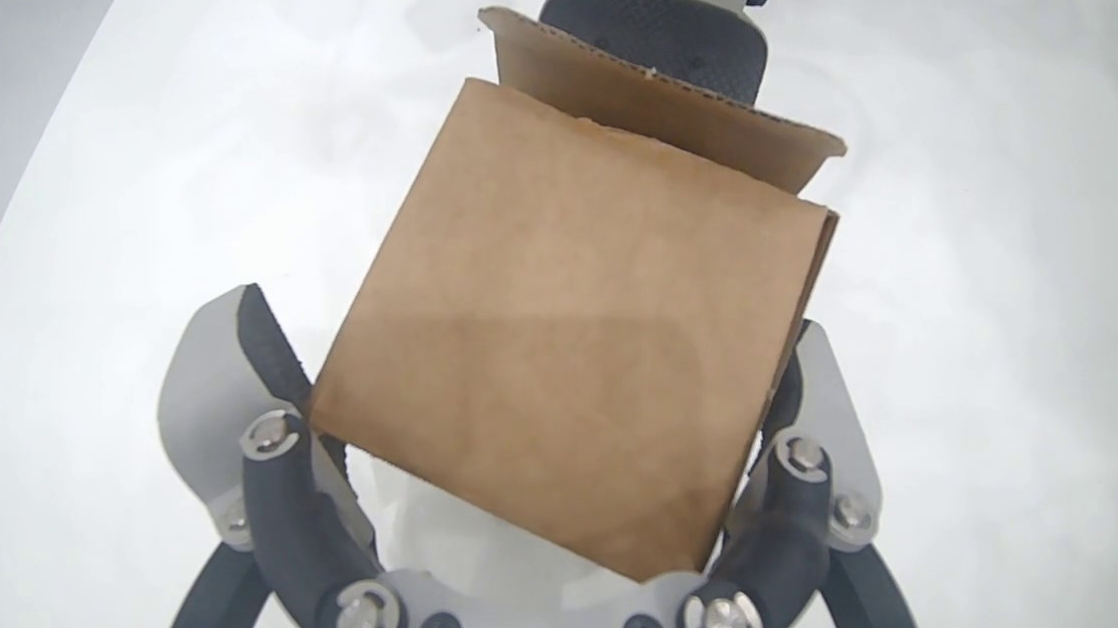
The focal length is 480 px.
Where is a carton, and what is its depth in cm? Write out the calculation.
Position in the image: (576, 326)
Edges: (381, 247), (764, 408)
Apparent span = √((764 - 381)² + (408 - 247)²) = 415 px
True span ≈ 8.3 cm
Depth = focal length × true span / apparent span = 480 × 8.3 / 415 = 9.6 cm
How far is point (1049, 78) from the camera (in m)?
0.21
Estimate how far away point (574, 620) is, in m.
0.06
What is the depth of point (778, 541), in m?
0.07
